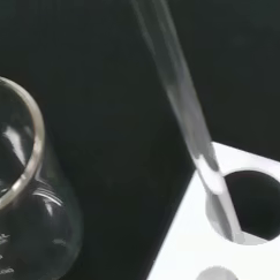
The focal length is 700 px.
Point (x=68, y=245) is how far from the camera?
13.1 in.
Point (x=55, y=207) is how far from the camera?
12.0 in.
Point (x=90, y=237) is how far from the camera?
13.8 in.
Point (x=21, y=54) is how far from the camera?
16.3 in.
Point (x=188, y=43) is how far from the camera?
15.8 in.
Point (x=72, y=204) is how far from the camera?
13.0 in.
